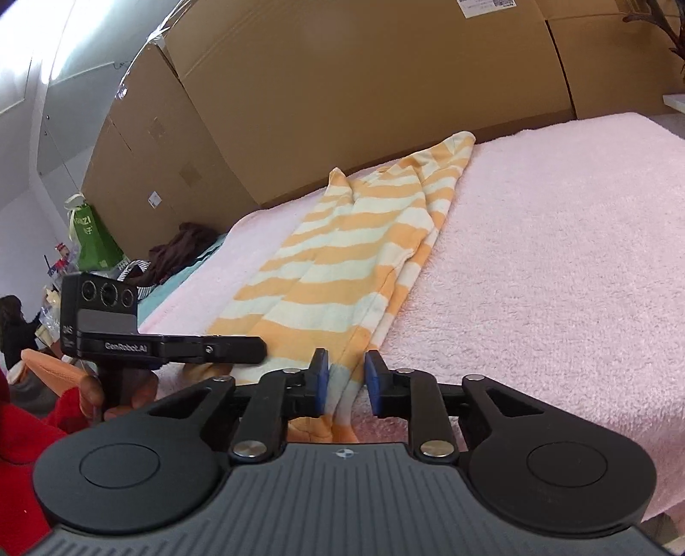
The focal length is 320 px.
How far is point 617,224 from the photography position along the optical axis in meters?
0.16

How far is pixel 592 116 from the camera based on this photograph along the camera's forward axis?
315mm

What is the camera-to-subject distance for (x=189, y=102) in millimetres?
550

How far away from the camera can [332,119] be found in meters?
0.47

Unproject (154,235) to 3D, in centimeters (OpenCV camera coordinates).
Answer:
(-61.2, -14.0, 87.6)

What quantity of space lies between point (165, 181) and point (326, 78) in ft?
1.75

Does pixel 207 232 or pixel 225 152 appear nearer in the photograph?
pixel 225 152

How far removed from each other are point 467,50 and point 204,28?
1.597 ft

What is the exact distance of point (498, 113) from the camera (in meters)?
0.38

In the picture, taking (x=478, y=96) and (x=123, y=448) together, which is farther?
(x=478, y=96)

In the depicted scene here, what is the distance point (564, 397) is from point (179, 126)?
2.600 ft

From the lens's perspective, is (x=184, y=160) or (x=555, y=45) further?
(x=184, y=160)

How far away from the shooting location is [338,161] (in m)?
0.52

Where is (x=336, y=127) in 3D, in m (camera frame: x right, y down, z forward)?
(-0.016, -0.248, 0.479)

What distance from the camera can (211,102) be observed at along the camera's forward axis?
1.714ft

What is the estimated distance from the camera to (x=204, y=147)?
611 mm

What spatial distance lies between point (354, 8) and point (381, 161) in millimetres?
259

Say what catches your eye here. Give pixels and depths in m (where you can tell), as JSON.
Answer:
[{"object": "cardboard boxes", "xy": [343, 94], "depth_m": 0.439}, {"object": "pink blanket", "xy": [557, 239]}]
